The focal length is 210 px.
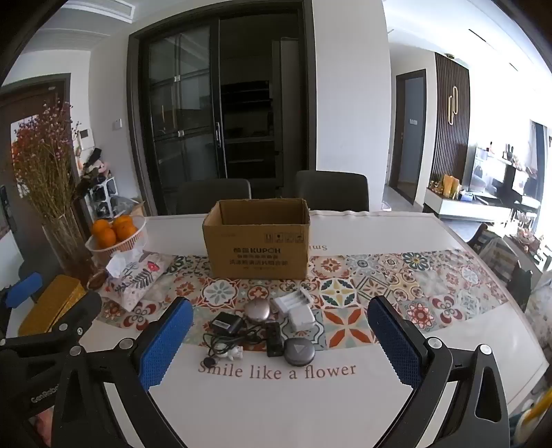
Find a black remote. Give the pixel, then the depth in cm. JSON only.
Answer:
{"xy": [273, 339], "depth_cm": 34.1}

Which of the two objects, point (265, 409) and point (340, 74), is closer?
point (265, 409)

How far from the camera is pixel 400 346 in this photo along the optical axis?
0.232ft

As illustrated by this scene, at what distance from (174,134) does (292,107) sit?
1.025 m

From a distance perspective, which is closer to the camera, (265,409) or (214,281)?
(265,409)

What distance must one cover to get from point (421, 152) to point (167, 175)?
10.412ft

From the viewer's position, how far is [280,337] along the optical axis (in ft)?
1.141

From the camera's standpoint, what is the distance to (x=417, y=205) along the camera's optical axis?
2628 mm

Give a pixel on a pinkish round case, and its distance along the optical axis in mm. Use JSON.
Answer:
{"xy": [257, 310], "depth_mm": 398}

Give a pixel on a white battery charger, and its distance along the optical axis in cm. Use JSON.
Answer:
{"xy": [293, 303], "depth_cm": 43.5}

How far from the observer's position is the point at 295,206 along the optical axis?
1.847 ft

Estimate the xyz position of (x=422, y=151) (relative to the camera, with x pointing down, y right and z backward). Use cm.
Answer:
(-120.6, 201.2, -230.6)

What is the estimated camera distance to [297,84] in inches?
55.02

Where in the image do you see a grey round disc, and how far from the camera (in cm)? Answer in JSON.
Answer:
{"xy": [299, 350], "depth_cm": 31.9}

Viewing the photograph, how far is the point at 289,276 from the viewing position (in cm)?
50.6

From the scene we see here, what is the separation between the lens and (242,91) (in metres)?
1.558

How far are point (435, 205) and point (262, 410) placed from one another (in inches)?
111.32

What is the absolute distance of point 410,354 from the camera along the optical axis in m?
0.062

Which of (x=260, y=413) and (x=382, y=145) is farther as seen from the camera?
(x=382, y=145)

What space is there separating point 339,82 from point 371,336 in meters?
1.577

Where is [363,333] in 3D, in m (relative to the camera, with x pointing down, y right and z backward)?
(0.189, 0.164, -0.363)
